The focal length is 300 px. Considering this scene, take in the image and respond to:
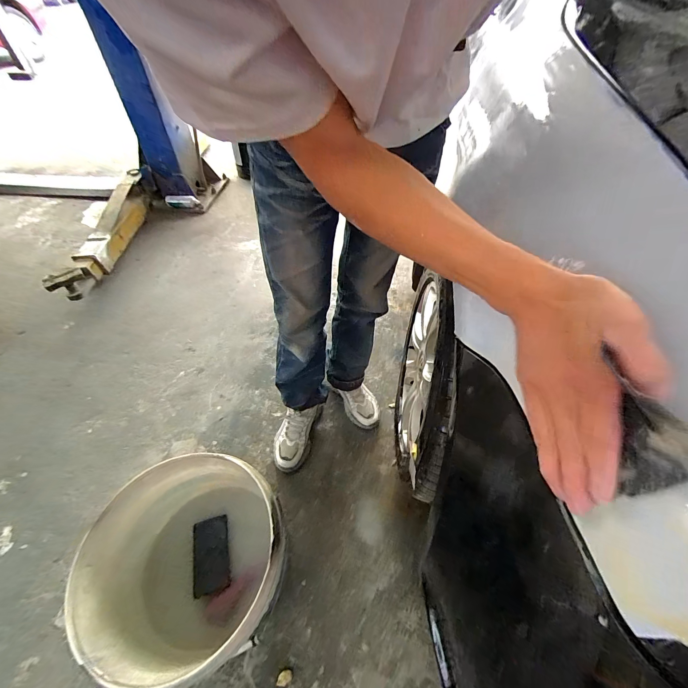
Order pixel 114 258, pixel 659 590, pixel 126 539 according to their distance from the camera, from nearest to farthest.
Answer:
pixel 659 590
pixel 126 539
pixel 114 258

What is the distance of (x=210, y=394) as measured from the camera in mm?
1060

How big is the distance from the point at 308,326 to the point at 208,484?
41.6cm

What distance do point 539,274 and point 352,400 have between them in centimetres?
80.3

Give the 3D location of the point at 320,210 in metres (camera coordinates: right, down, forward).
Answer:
(-0.041, -0.235, 0.531)

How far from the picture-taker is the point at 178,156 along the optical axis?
5.634ft

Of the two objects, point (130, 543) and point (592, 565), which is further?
point (130, 543)

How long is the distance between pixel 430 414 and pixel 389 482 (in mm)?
449

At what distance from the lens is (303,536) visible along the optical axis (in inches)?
31.05

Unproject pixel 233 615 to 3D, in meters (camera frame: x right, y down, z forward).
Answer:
(-0.202, 0.497, 0.553)

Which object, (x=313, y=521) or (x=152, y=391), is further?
(x=152, y=391)

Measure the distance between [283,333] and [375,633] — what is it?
717 millimetres

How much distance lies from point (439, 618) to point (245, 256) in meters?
1.568

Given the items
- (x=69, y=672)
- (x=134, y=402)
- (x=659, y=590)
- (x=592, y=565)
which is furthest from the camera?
(x=134, y=402)

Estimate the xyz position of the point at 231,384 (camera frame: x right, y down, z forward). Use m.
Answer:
(-0.405, 0.147, 1.091)

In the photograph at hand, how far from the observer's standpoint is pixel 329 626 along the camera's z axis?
0.686 m

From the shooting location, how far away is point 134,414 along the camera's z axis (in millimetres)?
1000

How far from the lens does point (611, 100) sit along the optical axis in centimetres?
30.8

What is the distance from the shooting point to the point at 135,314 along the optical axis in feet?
4.222

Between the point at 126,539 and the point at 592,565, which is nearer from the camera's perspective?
the point at 592,565

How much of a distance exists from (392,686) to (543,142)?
1015mm

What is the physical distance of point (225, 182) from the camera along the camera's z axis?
2075mm

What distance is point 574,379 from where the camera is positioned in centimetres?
21.5
